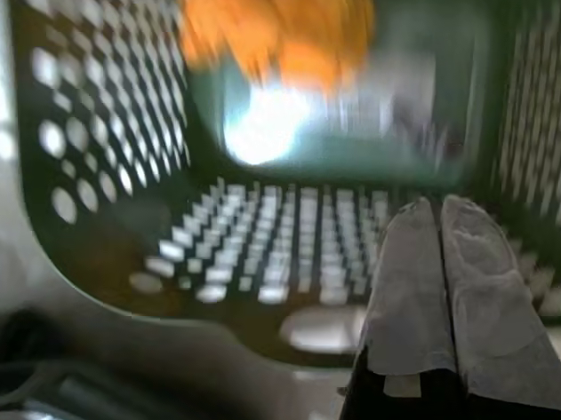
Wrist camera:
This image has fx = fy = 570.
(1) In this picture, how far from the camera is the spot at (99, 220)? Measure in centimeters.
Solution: 39.3
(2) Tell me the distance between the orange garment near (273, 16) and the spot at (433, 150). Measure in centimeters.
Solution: 22.1
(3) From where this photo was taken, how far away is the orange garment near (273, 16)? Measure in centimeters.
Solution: 52.1
